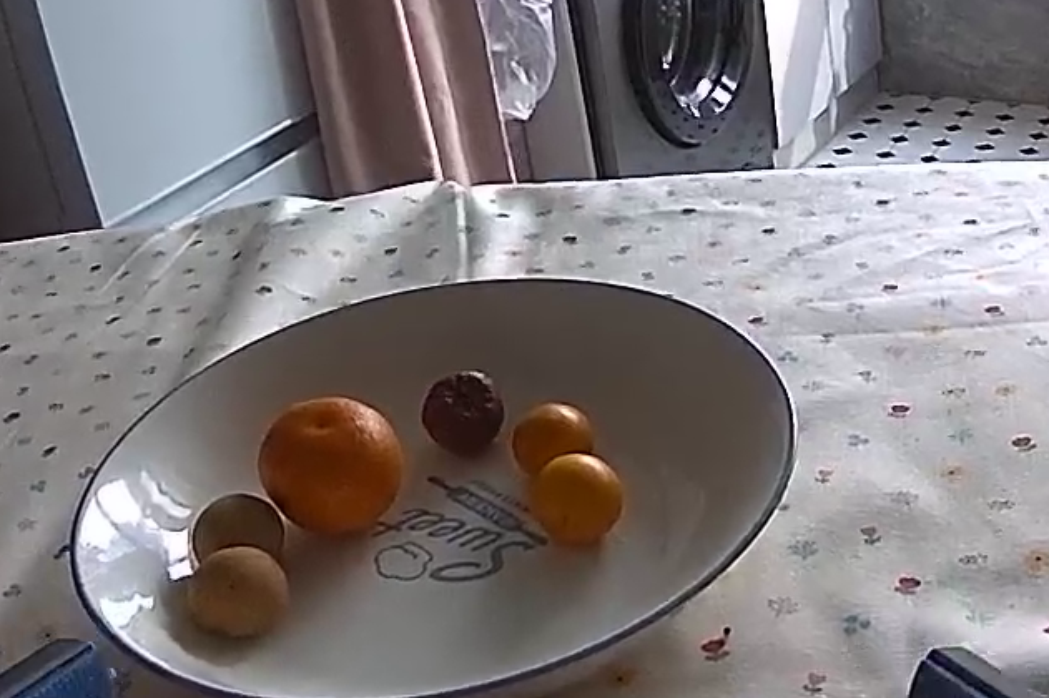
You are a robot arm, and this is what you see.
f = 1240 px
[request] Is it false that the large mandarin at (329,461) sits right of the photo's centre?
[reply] Yes.
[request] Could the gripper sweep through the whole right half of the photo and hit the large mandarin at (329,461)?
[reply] No.
